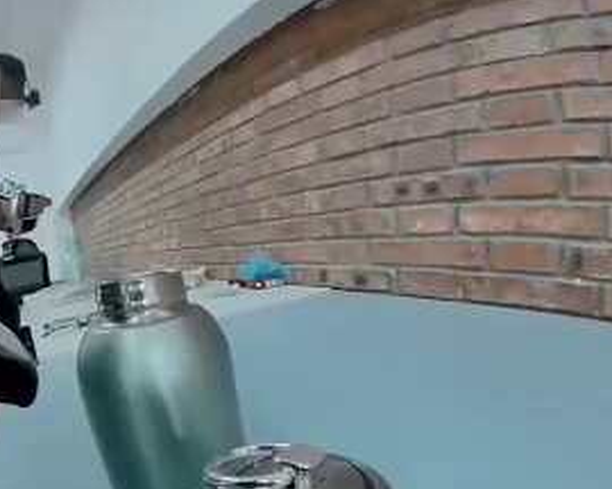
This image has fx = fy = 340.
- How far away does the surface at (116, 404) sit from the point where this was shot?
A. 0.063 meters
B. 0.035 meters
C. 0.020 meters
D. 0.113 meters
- D
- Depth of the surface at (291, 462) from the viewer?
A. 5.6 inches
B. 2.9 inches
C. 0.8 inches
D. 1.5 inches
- B
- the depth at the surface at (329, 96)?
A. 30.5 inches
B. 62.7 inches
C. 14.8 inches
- A
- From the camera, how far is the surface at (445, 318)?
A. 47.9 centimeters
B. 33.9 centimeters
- A
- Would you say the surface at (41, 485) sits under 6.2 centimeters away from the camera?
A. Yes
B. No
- B
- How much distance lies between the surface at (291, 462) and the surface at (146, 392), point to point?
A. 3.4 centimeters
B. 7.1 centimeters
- B
